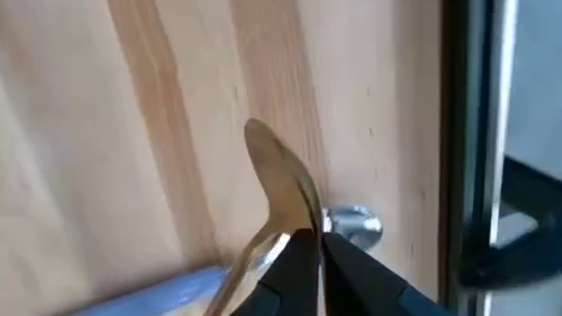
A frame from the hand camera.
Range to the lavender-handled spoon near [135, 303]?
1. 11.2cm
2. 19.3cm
2. 19.3cm
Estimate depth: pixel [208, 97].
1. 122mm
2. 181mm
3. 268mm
2. 181mm
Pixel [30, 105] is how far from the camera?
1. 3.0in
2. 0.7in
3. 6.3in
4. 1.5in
3. 6.3in
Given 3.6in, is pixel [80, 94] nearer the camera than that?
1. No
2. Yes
1. No
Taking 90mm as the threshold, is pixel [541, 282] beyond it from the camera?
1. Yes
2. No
1. Yes
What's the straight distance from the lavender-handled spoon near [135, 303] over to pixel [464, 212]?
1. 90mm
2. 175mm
2. 175mm
